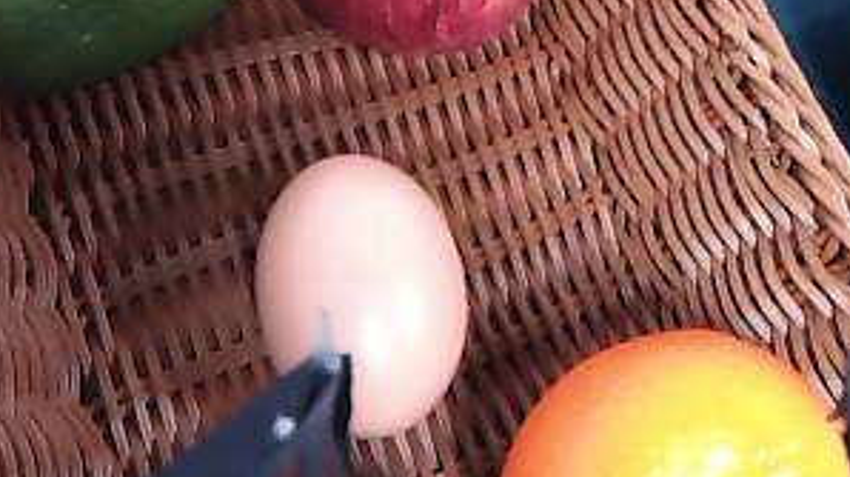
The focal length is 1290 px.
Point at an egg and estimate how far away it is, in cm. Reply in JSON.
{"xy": [360, 275], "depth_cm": 26.6}
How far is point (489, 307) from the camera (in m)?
0.312
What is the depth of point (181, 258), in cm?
29.8
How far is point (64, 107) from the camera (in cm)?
30.8
